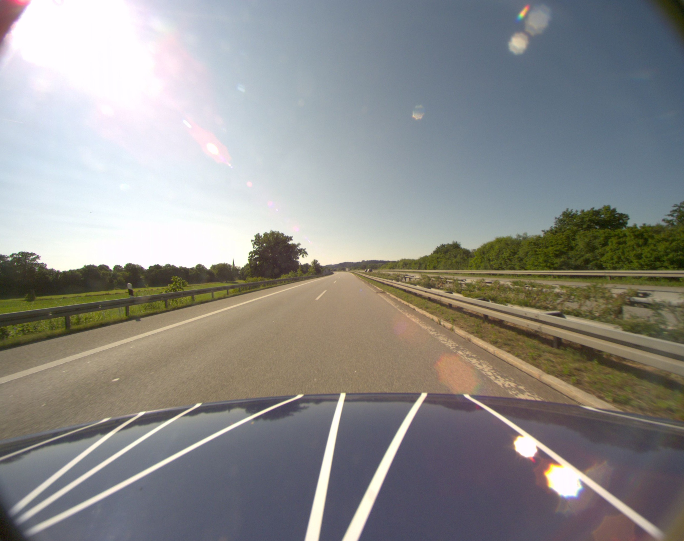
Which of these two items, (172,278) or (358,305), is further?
(172,278)

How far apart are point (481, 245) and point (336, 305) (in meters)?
30.1

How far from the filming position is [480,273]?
2898cm

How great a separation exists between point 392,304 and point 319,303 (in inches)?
145

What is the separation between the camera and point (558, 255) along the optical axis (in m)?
21.2

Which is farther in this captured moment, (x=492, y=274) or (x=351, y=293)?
(x=492, y=274)

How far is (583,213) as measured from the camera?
105ft

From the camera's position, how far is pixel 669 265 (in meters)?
13.9

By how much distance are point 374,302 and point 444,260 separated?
38664 mm

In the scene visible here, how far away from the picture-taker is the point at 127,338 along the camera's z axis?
6.50 meters

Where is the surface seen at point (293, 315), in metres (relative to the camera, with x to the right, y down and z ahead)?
(-1.89, 1.61, 9.19)

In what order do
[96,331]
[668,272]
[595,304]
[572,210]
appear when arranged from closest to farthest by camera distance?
1. [595,304]
2. [96,331]
3. [668,272]
4. [572,210]

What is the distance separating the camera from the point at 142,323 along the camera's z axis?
838cm

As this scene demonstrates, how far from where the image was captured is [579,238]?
772 inches

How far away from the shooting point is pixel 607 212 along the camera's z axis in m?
30.0

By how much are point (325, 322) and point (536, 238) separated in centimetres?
2619

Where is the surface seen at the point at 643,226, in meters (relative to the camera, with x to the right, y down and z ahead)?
(22.13, -3.42, 17.70)

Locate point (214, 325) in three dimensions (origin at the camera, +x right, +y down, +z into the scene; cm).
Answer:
(-427, 171, 794)

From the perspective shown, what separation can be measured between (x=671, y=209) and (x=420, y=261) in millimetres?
40644

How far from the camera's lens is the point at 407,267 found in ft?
254

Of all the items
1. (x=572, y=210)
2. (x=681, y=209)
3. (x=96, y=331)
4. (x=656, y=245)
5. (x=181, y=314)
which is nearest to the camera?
(x=96, y=331)

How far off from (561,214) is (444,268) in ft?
59.4

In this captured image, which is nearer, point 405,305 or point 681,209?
point 405,305
